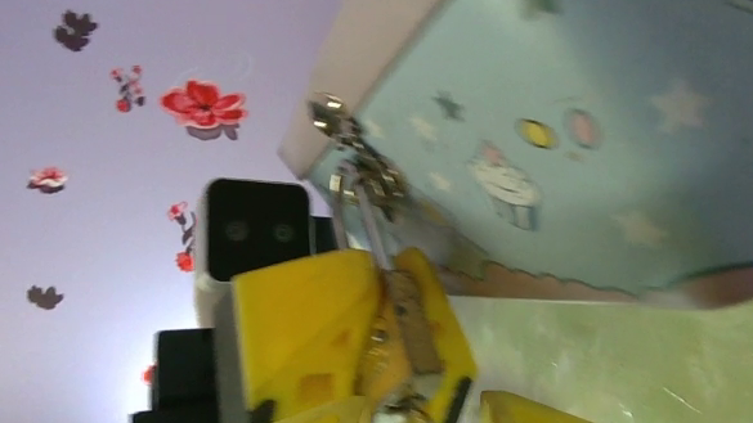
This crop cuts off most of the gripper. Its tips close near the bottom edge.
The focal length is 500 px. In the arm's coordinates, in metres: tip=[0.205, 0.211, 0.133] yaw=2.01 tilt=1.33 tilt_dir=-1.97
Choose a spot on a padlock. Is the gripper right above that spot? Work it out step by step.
Padlock: at (415, 342)
Where the gripper would land: right of the image
Gap right in the image ≈ -0.005 m
Gap up in the image ≈ 0.015 m
Image right, in the arm's axes = (cos(yaw), sin(yaw)) = (cos(2.01), sin(2.01)) = (-0.425, 0.905)
Image up, in the arm's axes = (-sin(yaw), cos(yaw)) = (-0.905, -0.425)
Move = gap right × image right + gap up × image up = -0.005 × (-0.425, 0.905) + 0.015 × (-0.905, -0.425) = (-0.011, -0.011) m
New position = tip + move = (0.205, 0.211) + (-0.011, -0.011) = (0.194, 0.200) m
Distance to move = √((-0.011)² + (-0.011)²) = 0.016 m
Lined up (within 0.02 m)? 0.016 < 0.02, so yes
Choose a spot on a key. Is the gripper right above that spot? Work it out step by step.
Key: at (408, 422)
Where the gripper would land: right of the image
Gap right in the image ≈ -0.030 m
Gap up in the image ≈ -0.001 m
Image right, in the arm's axes = (cos(yaw), sin(yaw)) = (cos(2.01), sin(2.01)) = (-0.425, 0.905)
Image up, in the arm's axes = (-sin(yaw), cos(yaw)) = (-0.905, -0.425)
Move = gap right × image right + gap up × image up = -0.030 × (-0.425, 0.905) + (-0.001) × (-0.905, -0.425) = (0.014, -0.027) m
New position = tip + move = (0.205, 0.211) + (0.014, -0.027) = (0.219, 0.184) m
Distance to move = √(0.014² + (-0.027)²) = 0.030 m
Lined up (within 0.02 m)? 0.030 ≥ 0.02, so no
